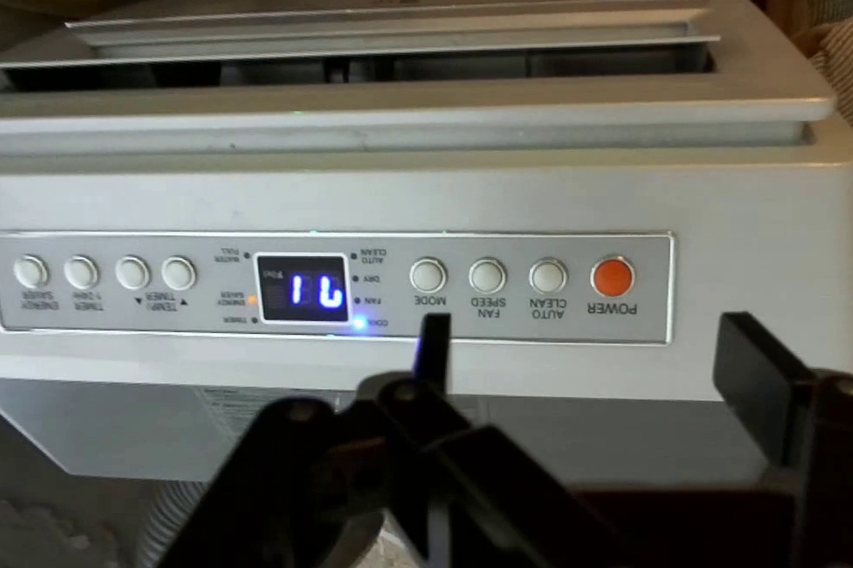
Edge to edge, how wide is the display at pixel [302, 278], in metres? 0.041m
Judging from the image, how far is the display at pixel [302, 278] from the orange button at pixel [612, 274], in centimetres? 13.4cm
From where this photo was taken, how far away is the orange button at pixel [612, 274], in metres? 0.261m
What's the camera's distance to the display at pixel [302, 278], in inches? 11.0in
